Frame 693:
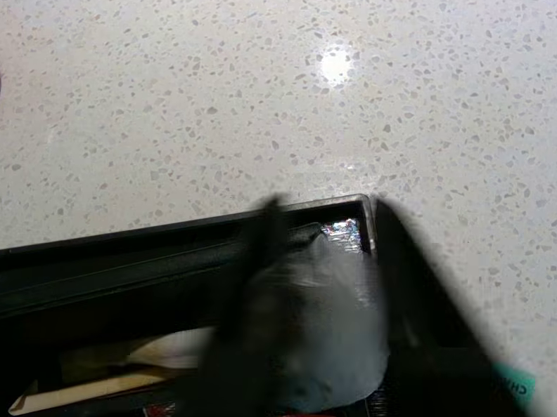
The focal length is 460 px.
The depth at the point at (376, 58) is 26 cm.
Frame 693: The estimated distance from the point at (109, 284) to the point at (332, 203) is 11 cm.
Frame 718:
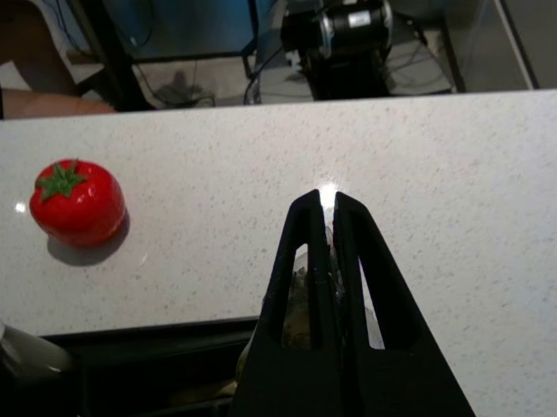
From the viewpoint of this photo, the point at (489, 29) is 131 cm away.
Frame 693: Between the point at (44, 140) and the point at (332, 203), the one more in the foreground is the point at (332, 203).
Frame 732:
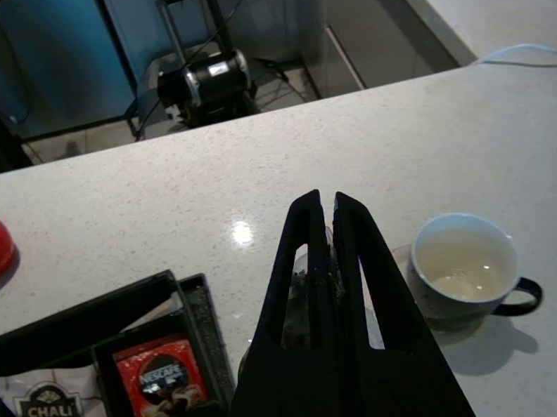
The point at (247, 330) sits 47 cm from the camera.
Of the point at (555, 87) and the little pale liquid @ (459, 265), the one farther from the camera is the point at (555, 87).
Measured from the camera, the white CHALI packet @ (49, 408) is 37 cm away.
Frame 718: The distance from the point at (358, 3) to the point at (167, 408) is 116 cm.
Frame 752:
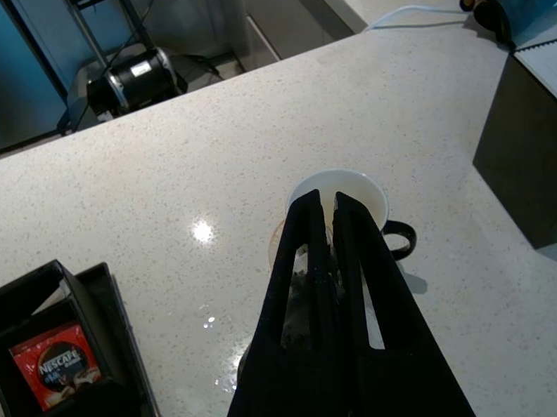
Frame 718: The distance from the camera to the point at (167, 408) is 27 cm.
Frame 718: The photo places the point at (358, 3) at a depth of 120 cm.
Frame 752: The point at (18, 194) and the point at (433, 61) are 58 cm apart.
